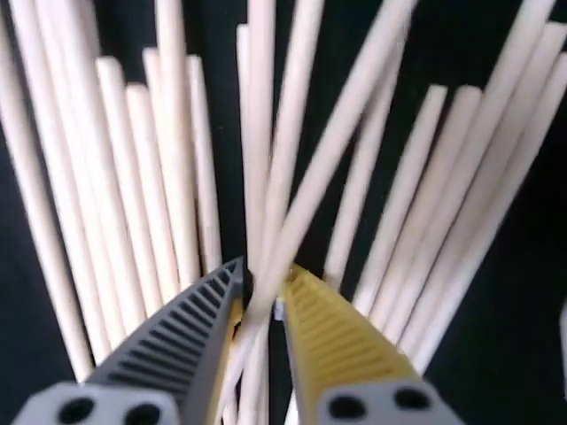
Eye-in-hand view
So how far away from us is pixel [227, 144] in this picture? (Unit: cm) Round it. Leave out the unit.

12

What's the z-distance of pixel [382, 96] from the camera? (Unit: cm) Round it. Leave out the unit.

11

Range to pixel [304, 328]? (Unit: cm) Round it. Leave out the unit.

10

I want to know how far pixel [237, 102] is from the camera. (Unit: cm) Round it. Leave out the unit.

11

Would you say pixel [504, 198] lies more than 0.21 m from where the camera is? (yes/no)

no

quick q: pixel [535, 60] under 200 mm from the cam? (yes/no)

yes

